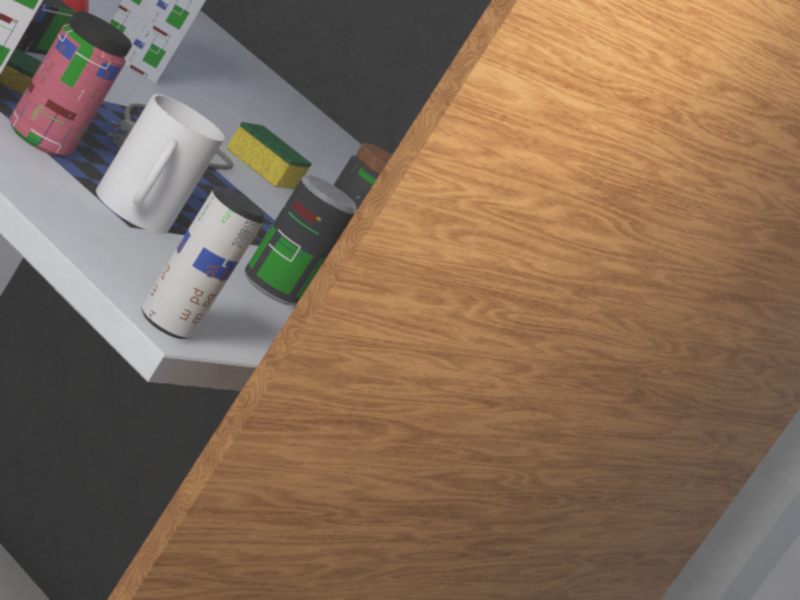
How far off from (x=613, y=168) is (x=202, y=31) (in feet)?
4.314

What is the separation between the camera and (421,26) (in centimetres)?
291.7

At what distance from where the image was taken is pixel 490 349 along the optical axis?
1874 mm

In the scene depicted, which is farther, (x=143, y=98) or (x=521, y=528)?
(x=143, y=98)

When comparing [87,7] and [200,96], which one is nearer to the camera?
[87,7]

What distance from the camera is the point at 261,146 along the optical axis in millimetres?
2445

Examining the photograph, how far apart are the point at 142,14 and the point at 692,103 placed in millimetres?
913

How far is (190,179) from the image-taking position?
1.990 metres

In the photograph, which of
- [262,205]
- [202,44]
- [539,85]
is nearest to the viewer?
[539,85]

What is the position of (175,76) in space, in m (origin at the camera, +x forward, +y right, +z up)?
(2.650, -0.299, 0.297)

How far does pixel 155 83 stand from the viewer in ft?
8.353

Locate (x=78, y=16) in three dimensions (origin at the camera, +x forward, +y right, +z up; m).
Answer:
(1.995, -0.322, 0.284)

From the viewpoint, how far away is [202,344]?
1795mm

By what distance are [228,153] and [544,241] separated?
2.404 feet

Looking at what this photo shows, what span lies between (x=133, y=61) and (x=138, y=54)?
0.037ft

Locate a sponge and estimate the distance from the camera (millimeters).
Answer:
[268, 155], 2441 millimeters

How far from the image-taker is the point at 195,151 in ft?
6.468

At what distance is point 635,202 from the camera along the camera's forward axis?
189.6cm
